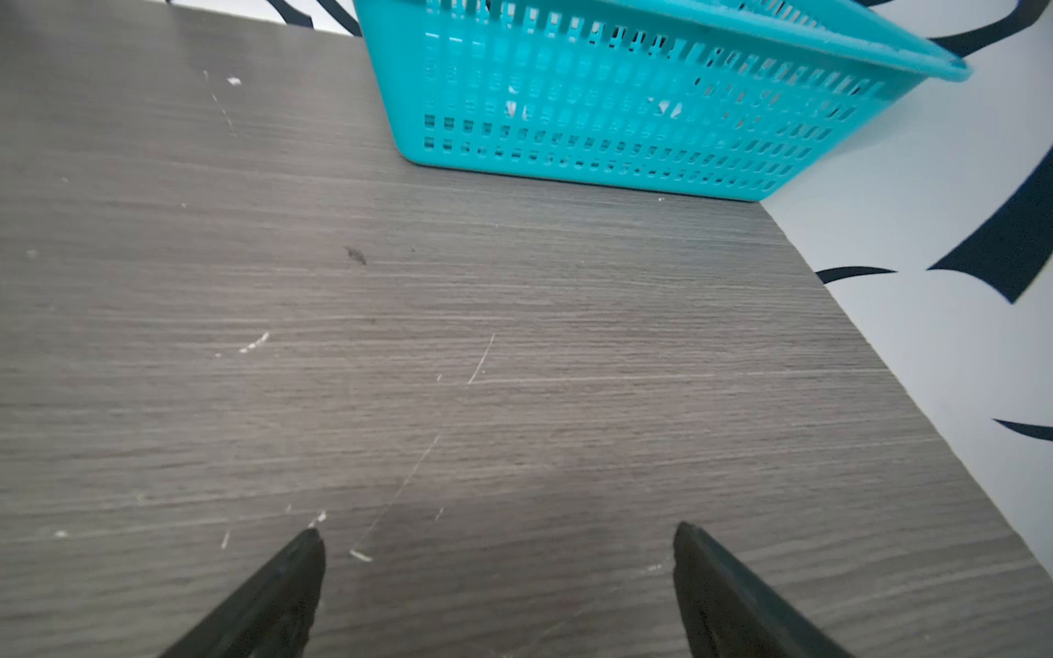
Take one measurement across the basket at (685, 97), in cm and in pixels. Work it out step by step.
Real size ≈ 29.8 cm
Opposite edges: (383, 100), (895, 100)
Size in the image = 895 - 383 = 512 px
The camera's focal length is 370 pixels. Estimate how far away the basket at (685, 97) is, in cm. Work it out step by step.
Distance = focal length × real size / size in the image = 370 × 29.8 / 512 = 21.5 cm
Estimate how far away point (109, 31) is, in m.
0.271
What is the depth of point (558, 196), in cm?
24.7
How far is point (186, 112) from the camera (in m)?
0.230
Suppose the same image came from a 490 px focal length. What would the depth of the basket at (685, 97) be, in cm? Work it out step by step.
Distance = focal length × real size / size in the image = 490 × 29.8 / 512 = 28.5 cm
